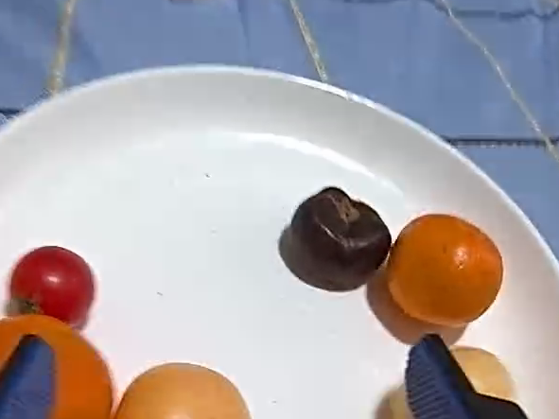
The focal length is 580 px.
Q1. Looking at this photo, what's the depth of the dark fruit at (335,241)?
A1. 0.221 m.

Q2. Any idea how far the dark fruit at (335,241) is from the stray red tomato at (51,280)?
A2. 0.107 m.

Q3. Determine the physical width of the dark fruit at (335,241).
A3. 0.040 m.

